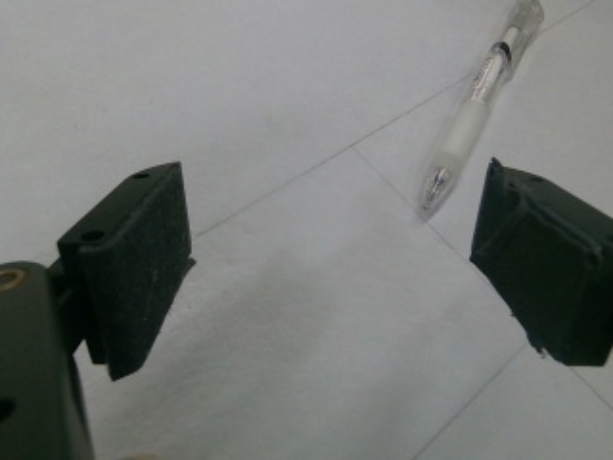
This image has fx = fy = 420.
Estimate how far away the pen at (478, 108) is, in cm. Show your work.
True span ≈ 1.3 cm
Opposite edges: (462, 100), (489, 114)
Apparent span = √((489 - 462)² + (114 - 100)²) = 30 px
Distance from the camera = focal length · true span / apparent span = 420 · 1.3 / 30 = 18.2 cm
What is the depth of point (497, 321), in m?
0.135
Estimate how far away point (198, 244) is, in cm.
14.0
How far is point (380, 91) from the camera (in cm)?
18.0
